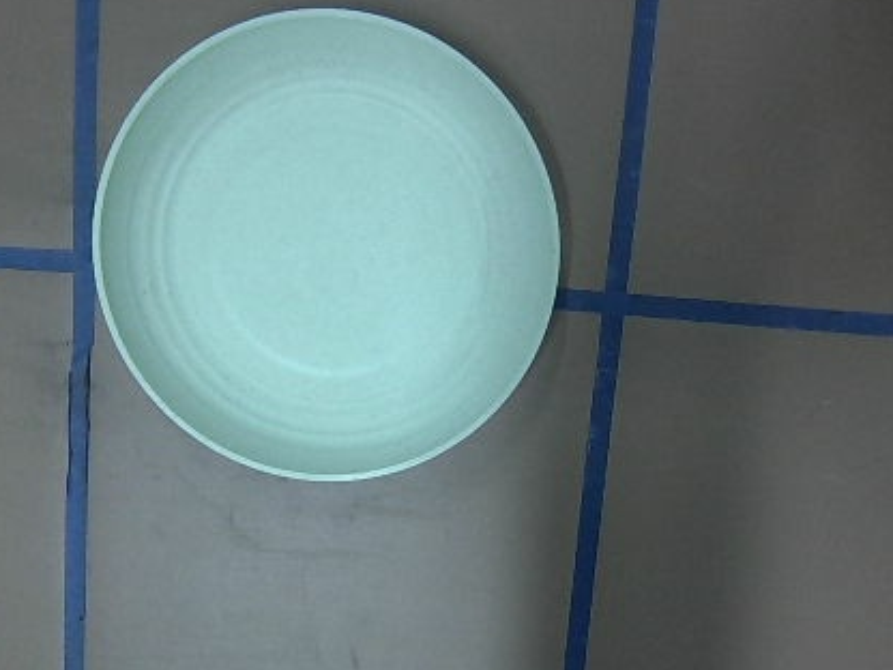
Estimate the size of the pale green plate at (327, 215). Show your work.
Real size: about 20.1 cm
Edge pixels: (327, 9), (327, 477)
Size in pixels = 477 - 9 = 468 px
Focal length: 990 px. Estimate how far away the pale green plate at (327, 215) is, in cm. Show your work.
Depth = focal length * real size / size in pixels = 990 * 20.1 / 468 = 42.5 cm
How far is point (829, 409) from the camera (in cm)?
45.8
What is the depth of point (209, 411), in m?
0.450
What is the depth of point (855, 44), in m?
0.432
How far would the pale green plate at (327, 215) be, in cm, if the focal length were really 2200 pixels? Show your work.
Depth = focal length * real size / size in pixels = 2200 * 20.1 / 468 = 94.5 cm
